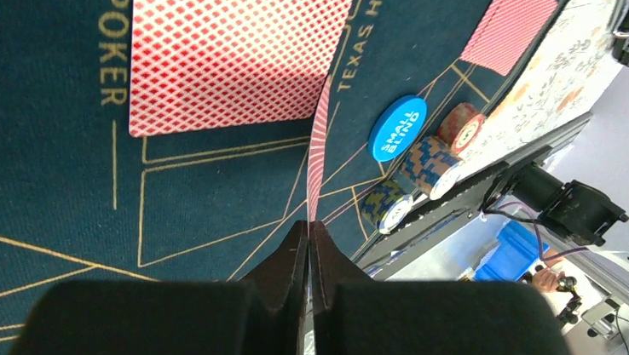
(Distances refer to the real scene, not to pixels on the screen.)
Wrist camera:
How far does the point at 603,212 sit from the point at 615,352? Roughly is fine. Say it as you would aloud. Seventy-three centimetres.
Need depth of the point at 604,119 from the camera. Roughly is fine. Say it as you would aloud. Seventy-six centimetres.
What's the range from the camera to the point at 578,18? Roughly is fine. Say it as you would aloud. Thirty-six centimetres.
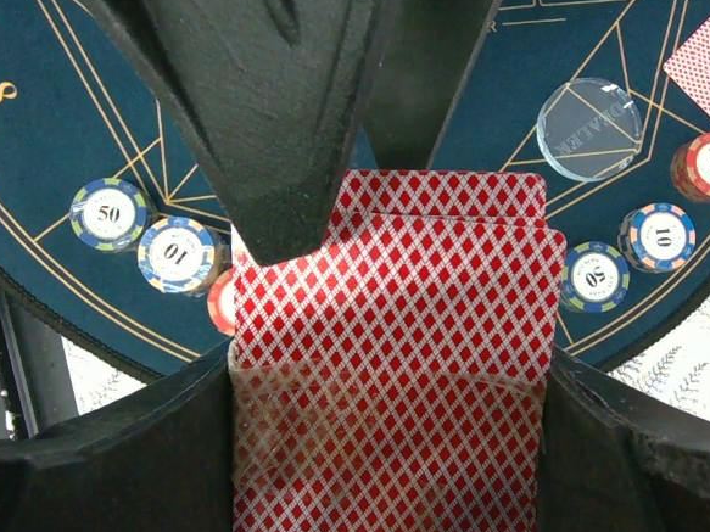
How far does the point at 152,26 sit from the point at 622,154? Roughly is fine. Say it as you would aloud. Thirty-one centimetres.
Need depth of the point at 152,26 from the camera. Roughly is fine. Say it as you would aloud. Eight centimetres.
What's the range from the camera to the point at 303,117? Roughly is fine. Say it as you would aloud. Seven centimetres.
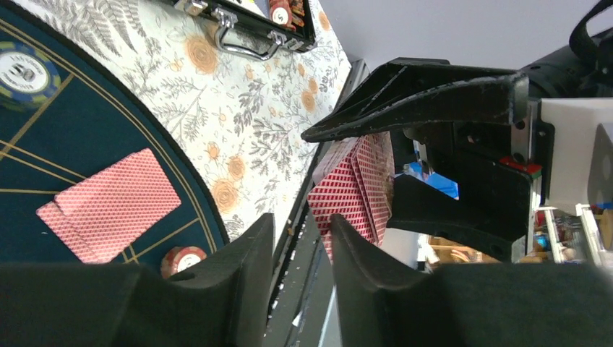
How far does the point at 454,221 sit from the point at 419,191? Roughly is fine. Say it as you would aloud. Four centimetres.
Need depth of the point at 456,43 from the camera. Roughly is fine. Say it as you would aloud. Seventy centimetres.
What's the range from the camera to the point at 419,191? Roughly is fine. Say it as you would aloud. Twenty-three centimetres.
